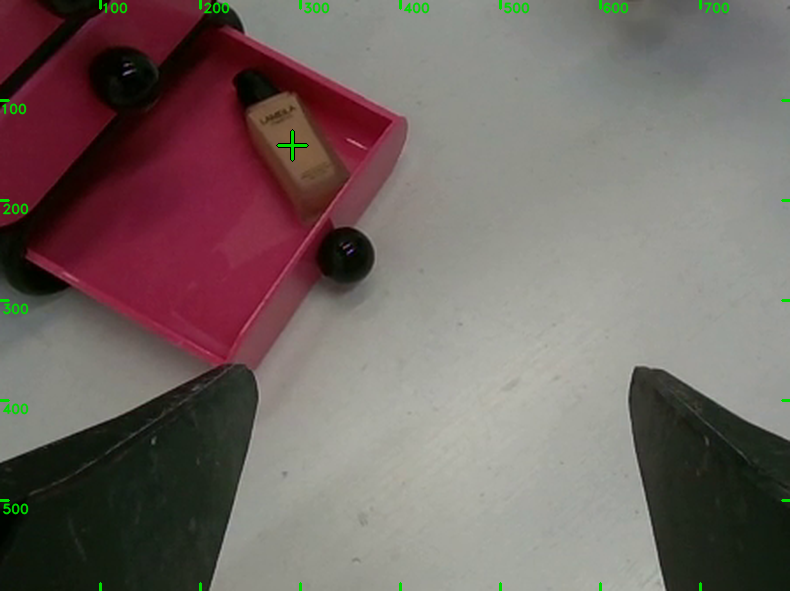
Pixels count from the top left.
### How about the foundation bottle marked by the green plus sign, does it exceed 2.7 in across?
No.

